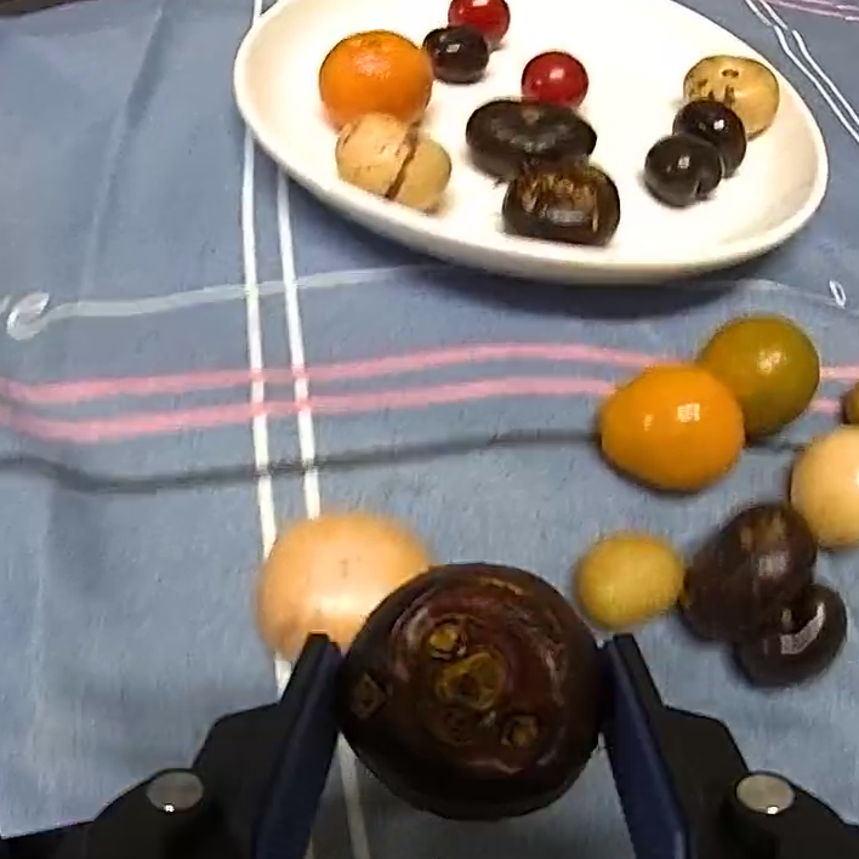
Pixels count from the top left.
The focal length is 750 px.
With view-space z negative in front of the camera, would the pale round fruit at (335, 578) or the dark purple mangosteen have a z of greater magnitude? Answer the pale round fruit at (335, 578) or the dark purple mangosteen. the pale round fruit
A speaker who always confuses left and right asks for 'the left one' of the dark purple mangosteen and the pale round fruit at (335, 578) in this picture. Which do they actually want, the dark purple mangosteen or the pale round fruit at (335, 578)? the dark purple mangosteen
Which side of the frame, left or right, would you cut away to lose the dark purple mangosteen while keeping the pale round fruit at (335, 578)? right
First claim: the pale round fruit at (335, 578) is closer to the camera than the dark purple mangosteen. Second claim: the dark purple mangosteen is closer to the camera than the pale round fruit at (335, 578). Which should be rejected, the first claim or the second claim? the first claim
